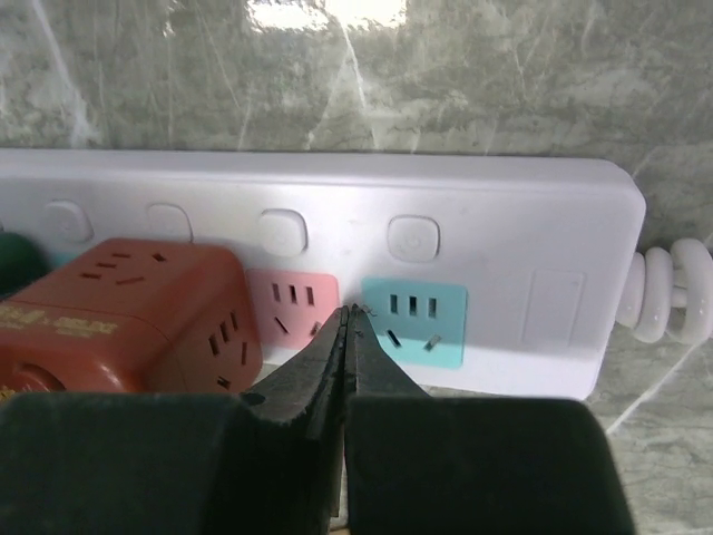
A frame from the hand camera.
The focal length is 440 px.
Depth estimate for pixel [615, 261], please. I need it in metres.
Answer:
0.121
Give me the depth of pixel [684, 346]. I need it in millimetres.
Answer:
161
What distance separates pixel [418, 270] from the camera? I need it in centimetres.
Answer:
13.6
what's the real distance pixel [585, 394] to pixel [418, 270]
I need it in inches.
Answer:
2.8
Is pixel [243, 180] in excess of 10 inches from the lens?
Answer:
no
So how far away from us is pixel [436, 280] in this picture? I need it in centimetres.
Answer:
13.6
